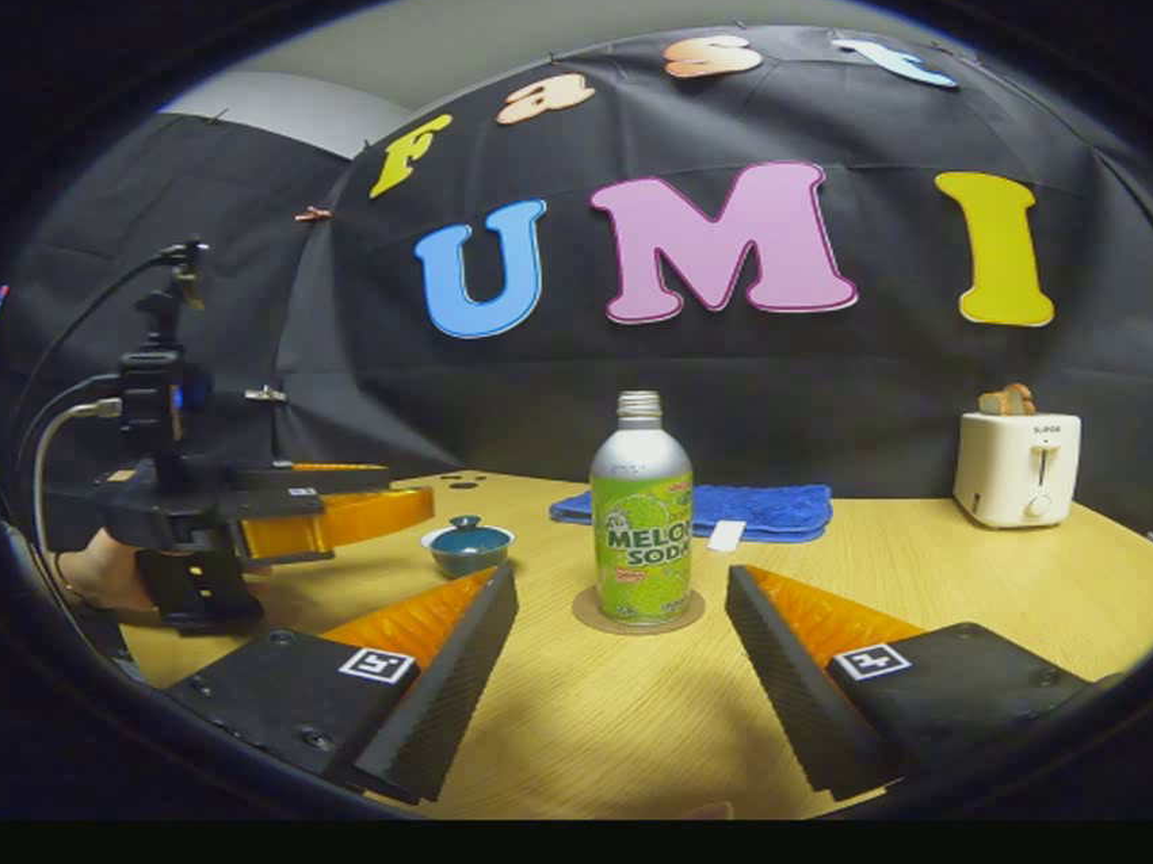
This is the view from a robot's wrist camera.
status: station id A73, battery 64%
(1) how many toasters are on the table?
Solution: just one
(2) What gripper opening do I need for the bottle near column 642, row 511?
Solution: 62 mm or so.
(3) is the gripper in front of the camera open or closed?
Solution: it's open, with a wide gap between the two fingers.
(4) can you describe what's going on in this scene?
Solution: a gripper is facing a light wooden table with a green and silver melon soda bottle on a round coaster, a lidded teal bowl, a folded blue cloth and a white toaster with bread in it. a second gripper with orange fingers is on the left with a hand by it. behind the table is a black fabric backdrop with colourful letters spelling fast umi.
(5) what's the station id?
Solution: A73
